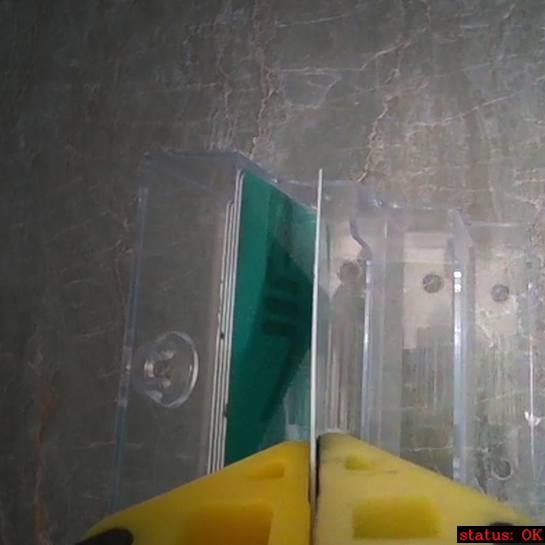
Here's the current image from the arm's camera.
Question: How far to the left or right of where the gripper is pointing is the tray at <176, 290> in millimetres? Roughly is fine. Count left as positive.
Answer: +61

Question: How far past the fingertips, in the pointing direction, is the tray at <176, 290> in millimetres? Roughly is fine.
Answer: 130

